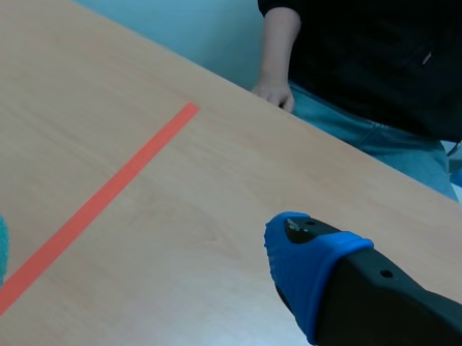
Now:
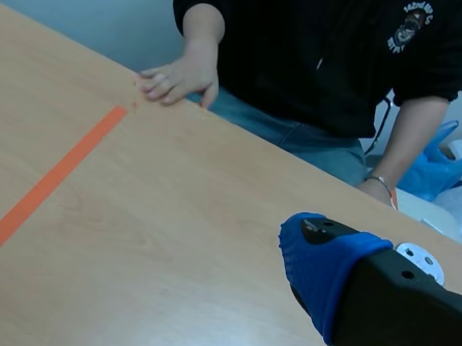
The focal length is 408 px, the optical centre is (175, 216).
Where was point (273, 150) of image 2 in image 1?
[350, 150]
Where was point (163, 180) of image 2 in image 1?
[234, 178]
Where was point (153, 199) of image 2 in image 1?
[225, 196]
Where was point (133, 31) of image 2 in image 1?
[204, 32]
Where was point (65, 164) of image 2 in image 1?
[139, 159]
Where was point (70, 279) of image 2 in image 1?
[142, 270]
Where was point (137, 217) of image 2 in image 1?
[208, 213]
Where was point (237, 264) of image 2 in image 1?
hidden
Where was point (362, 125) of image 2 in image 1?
[447, 127]
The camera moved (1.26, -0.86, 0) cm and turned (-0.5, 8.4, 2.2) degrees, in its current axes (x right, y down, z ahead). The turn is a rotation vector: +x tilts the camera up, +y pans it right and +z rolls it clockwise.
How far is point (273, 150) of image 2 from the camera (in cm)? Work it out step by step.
Same point in image 1: (350, 150)
Lens distortion: small
With the camera's turn undone = (350, 150) rotated by (0.5, -8.4, -2.2) degrees = (281, 144)
Shift in x = 281 − 273 = 8 px, too small to triangulate
Depth by eye ≈ 61.6 cm
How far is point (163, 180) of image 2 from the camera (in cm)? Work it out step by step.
Same point in image 1: (234, 178)
Lens distortion: small
With the camera's turn undone = (234, 178) rotated by (0.5, -8.4, -2.2) degrees = (172, 174)
Shift in x = 172 − 163 = 9 px, too small to triangulate
Depth by eye ≈ 50.9 cm
